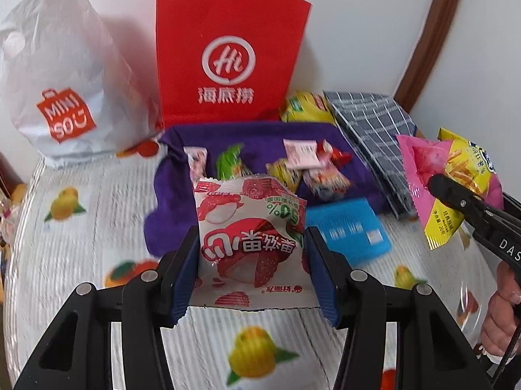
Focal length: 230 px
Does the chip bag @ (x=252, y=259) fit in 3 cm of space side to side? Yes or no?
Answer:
no
